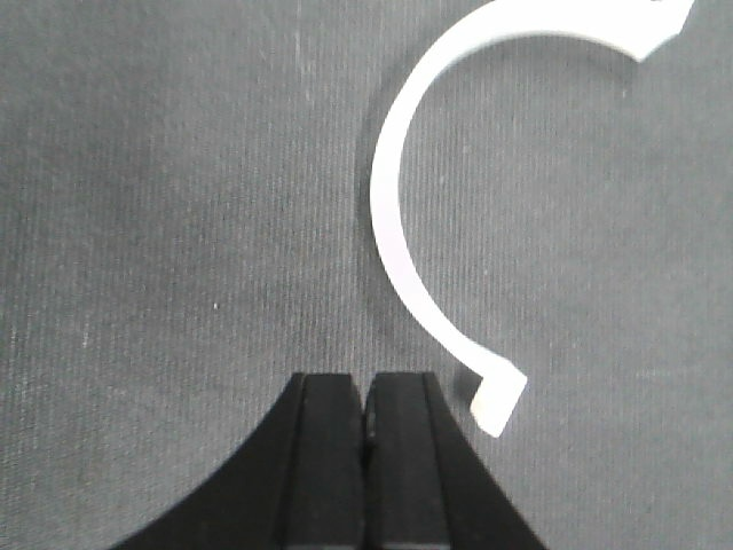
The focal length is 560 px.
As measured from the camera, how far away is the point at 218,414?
214 mm

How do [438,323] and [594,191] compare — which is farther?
[594,191]

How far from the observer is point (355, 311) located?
221 millimetres

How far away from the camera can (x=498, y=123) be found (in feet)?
0.762

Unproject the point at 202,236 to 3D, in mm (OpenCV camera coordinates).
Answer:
(-58, -5, 215)

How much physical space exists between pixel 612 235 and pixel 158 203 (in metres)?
0.183

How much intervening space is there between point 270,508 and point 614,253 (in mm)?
208

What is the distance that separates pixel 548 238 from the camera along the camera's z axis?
23.3cm

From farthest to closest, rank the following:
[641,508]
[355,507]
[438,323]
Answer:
[641,508] → [438,323] → [355,507]

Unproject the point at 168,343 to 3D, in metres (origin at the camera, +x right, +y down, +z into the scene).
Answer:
(-0.069, 0.035, 0.212)

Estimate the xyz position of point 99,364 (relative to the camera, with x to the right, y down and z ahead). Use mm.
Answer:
(-94, 42, 209)

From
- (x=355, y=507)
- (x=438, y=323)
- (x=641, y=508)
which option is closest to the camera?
(x=355, y=507)

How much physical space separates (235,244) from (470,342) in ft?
0.323

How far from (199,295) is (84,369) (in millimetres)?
49

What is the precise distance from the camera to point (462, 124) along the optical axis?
23.0 cm

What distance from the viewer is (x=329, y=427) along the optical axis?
8.8 cm

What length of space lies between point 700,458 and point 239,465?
23.6 centimetres

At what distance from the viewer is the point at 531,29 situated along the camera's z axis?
0.765ft

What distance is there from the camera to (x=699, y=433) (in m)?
0.240

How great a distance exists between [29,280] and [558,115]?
0.706 ft

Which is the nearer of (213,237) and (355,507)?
(355,507)

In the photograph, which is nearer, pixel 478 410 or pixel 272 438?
pixel 272 438

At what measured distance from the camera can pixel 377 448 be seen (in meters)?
0.083
